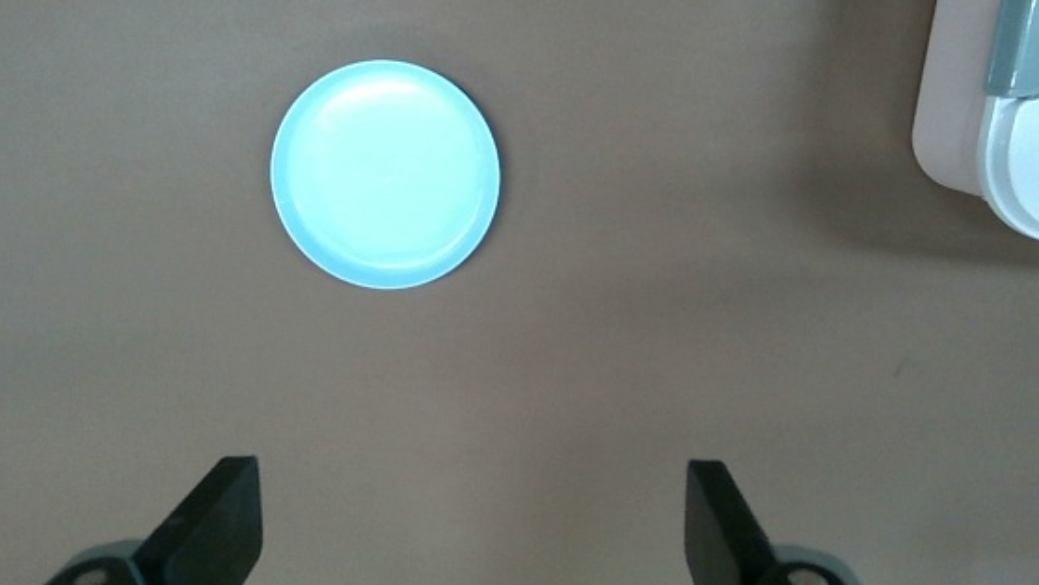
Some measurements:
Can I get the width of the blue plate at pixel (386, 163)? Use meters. Looks like 0.186 m.
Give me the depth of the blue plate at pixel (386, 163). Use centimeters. Looks like 59.6 cm.
